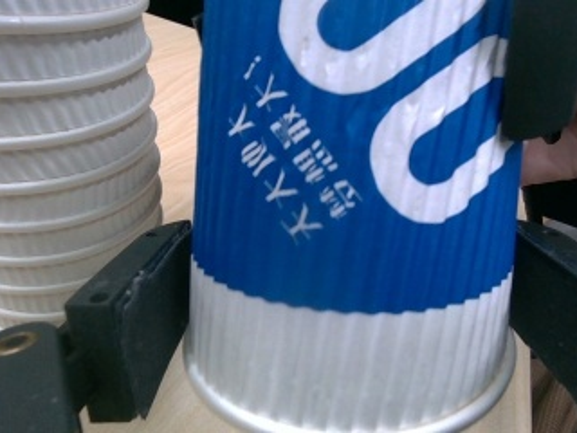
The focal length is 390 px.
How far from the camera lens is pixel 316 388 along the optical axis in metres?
0.07

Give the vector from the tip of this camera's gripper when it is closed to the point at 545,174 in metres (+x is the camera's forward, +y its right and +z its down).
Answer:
(0.075, 0.113, -0.029)

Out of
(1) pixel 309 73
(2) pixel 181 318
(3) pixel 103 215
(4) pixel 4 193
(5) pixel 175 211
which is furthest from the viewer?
(5) pixel 175 211

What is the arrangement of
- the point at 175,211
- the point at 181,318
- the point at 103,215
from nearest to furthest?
the point at 181,318 → the point at 103,215 → the point at 175,211

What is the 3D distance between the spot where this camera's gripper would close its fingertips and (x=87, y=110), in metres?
0.08

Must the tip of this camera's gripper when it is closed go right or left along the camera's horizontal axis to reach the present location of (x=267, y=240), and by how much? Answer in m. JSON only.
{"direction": "left", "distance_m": 0.019}

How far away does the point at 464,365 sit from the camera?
74 mm

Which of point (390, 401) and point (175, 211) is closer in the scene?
point (390, 401)

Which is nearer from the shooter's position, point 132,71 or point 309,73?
point 309,73

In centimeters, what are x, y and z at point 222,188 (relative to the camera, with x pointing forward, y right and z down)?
(7.3, -1.2, -0.5)

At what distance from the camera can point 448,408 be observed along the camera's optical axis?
0.218 ft

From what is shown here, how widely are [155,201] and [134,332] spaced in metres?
0.10

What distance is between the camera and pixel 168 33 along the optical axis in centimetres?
54.0

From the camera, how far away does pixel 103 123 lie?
11.9cm

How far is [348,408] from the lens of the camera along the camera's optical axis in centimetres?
7.3

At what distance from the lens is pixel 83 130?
115mm

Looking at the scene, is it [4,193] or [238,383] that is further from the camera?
[4,193]

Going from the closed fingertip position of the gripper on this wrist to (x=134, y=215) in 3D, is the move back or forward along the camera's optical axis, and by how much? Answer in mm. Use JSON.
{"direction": "forward", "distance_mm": 37}

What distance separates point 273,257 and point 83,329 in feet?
0.11

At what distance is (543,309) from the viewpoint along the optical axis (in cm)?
7.6

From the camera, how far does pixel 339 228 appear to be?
0.07 metres

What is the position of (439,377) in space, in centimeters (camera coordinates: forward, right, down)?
(7.3, 2.9, 3.1)

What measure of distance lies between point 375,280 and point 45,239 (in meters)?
0.11

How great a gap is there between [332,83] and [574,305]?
0.06 metres

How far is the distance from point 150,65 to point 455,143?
0.45 meters

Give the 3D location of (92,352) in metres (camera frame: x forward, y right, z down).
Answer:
(0.066, -0.032, 0.022)

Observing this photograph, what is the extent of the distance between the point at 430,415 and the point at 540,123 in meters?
0.06
